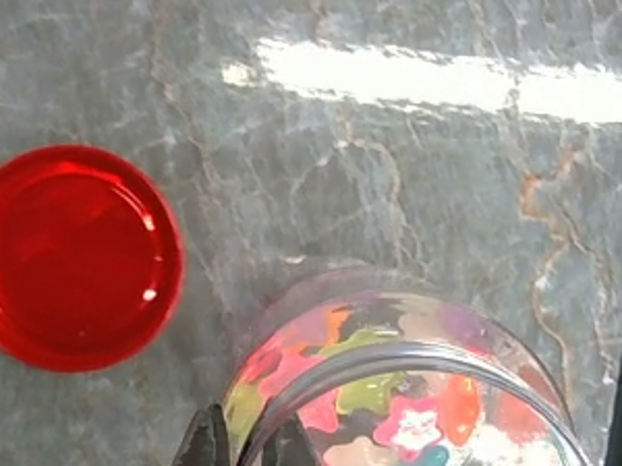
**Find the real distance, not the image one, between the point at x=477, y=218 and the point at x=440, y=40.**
Approximately 5.6 cm.

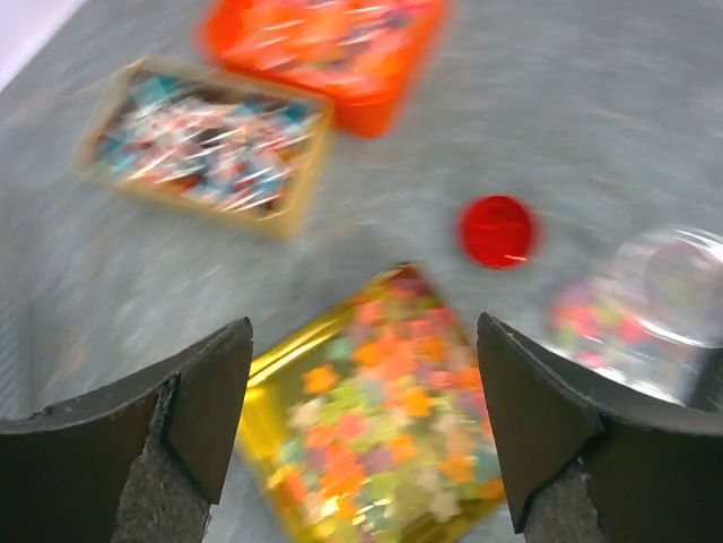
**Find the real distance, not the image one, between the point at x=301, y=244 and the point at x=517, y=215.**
Approximately 18.7 cm.

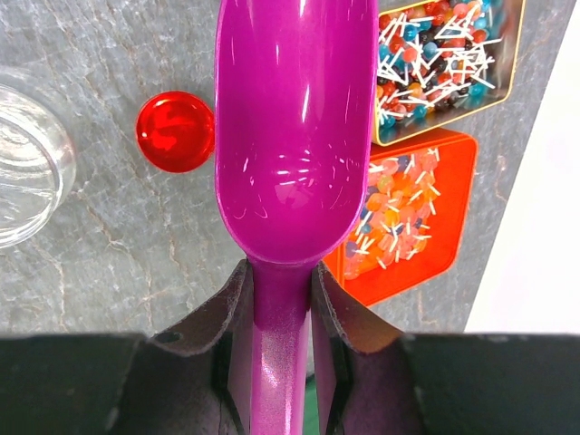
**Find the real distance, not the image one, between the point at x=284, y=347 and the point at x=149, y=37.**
Approximately 24.0 cm.

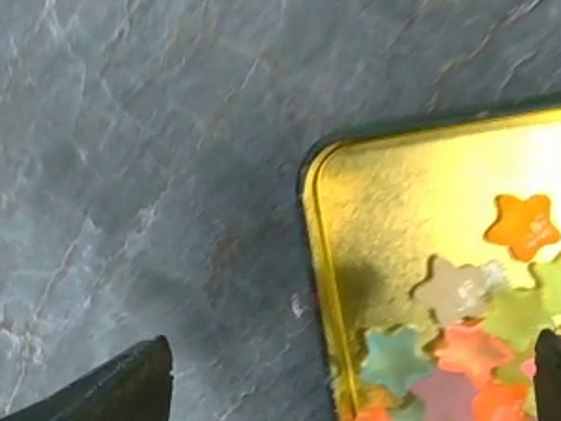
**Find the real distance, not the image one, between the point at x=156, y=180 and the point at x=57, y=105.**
Approximately 3.8 cm.

